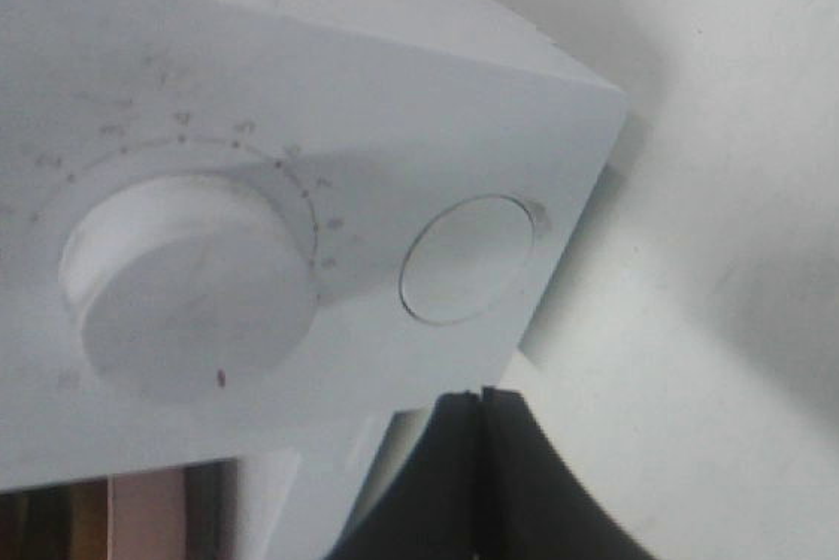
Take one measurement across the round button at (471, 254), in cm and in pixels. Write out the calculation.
True size ≈ 3.4 cm
Edge pixels: (412, 315), (521, 205)
Size in pixels = √((521 − 412)² + (315 − 205)²) = 155 px
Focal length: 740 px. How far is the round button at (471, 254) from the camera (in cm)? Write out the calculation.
Distance = focal length × true size ÷ size in pixels = 740 × 3.4 ÷ 155 = 16.2 cm
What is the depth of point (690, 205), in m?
0.170
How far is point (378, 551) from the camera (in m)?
0.074
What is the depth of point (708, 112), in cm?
16.7
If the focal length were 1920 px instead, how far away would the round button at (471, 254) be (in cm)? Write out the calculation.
Distance = focal length × true size ÷ size in pixels = 1920 × 3.4 ÷ 155 = 42.1 cm
